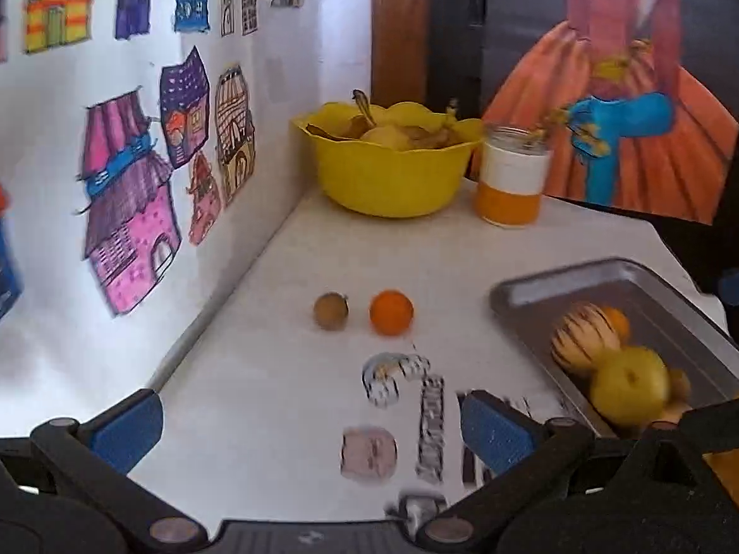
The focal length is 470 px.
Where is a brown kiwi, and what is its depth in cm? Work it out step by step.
Position in the image: (330, 310)
Opposite edges: (330, 292), (330, 331)
Size in the image = 331 − 292 = 39 px
Real size ≈ 2.9 cm
Depth = focal length × real size / size in the image = 470 × 2.9 / 39 = 34.9 cm
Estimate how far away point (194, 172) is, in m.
0.278
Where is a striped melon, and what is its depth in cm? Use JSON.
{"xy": [586, 339], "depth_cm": 27.6}
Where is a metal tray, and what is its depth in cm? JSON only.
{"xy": [688, 310], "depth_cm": 33.0}
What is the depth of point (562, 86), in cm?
70.7
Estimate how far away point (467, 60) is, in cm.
72.8
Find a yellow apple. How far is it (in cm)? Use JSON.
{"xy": [631, 382], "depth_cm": 22.7}
